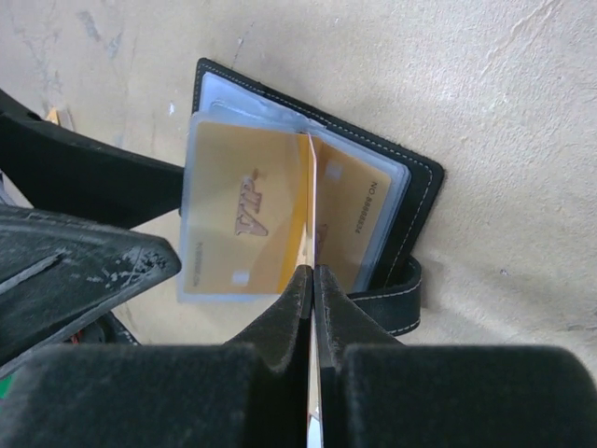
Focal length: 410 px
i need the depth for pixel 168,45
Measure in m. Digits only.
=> 0.261
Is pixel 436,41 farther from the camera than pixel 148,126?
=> No.
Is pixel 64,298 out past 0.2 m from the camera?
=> No.
